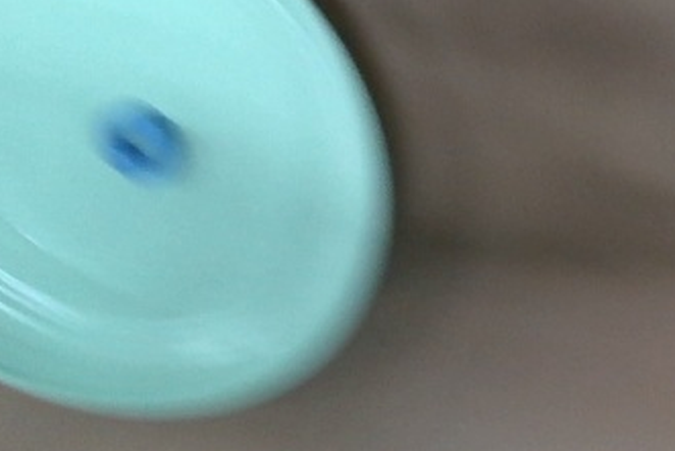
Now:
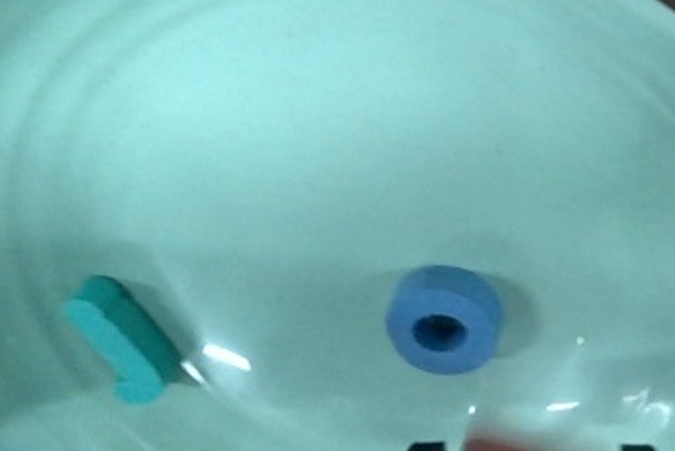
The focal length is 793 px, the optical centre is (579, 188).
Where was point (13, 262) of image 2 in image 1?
out of view
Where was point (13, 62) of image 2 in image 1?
out of view
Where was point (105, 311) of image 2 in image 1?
out of view
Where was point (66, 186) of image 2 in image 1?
out of view
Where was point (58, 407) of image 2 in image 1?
out of view
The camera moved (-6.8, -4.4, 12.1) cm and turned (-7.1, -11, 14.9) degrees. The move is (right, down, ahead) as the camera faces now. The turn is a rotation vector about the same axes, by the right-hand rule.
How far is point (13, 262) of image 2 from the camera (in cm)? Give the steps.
In image 1: out of view, so can't triangulate
Depth by eye ≈ 16.7 cm
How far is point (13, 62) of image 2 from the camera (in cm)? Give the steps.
In image 1: out of view, so can't triangulate
Depth by eye ≈ 13.7 cm
